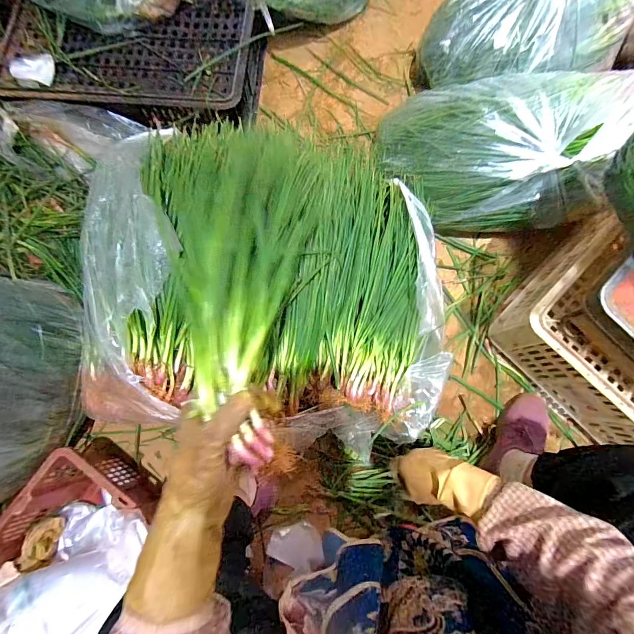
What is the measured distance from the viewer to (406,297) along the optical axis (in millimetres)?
672

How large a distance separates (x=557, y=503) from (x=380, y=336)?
37.8cm

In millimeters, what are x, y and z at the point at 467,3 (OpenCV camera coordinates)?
(340, -707, 726)

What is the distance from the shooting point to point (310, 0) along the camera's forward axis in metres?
0.78

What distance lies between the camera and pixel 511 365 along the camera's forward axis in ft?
2.32

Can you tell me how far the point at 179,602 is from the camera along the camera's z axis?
0.768 ft

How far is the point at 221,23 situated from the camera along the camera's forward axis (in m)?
0.76

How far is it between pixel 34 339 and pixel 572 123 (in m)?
1.01

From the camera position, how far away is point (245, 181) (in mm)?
524

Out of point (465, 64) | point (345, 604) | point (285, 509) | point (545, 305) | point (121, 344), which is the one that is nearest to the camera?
point (345, 604)

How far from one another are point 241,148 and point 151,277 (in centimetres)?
26.7

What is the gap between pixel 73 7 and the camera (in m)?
0.72

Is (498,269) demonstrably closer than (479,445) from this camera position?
No

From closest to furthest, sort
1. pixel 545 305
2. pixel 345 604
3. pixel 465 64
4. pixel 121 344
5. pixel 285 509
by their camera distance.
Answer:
pixel 345 604 → pixel 121 344 → pixel 545 305 → pixel 285 509 → pixel 465 64

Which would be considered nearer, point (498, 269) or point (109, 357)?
point (109, 357)

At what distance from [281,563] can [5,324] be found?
2.080ft

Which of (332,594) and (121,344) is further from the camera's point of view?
(121,344)

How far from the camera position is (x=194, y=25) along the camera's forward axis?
76.1 cm

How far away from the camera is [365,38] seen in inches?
35.96

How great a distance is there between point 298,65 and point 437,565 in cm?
114.9

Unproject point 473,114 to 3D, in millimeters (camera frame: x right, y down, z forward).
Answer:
(304, -393, 626)

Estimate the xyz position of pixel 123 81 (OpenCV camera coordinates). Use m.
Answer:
(-0.437, -0.532, 0.726)

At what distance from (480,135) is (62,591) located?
107.4cm
